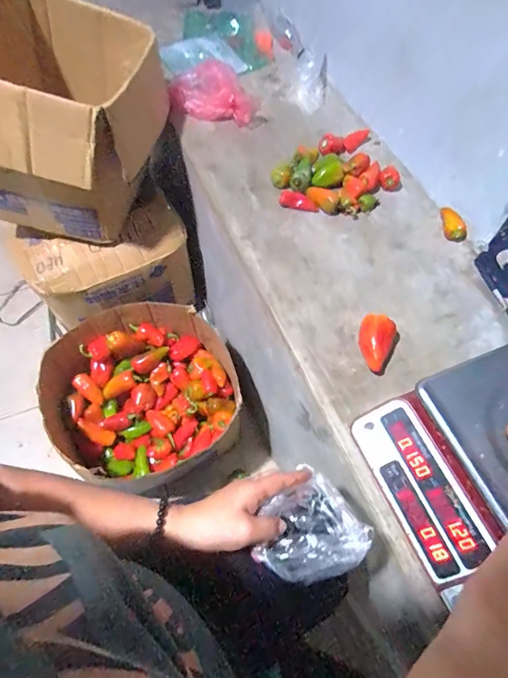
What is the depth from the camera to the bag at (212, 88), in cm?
88.7
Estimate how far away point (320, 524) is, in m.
0.38
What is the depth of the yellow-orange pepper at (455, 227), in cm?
76.5
